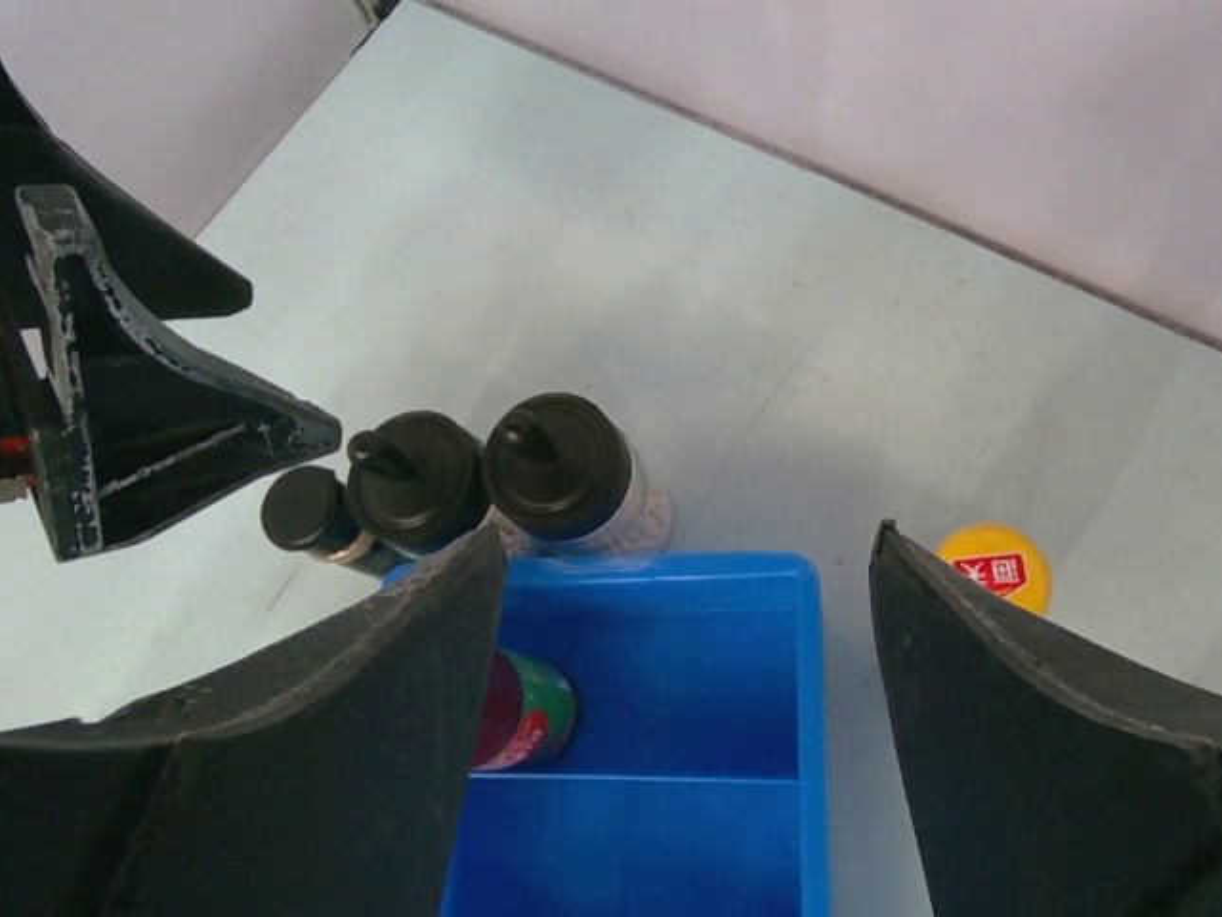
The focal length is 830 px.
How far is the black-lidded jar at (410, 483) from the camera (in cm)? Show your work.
Actual size ≈ 6.3 cm
Opposite edges: (346, 493), (480, 474)
Size in the image = √((480 − 346)² + (493 − 474)²) = 135 px
Depth = focal length × actual size / size in the image = 830 × 6.3 / 135 = 38.7 cm
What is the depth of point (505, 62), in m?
0.587
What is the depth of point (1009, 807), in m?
0.087
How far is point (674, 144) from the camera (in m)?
0.533
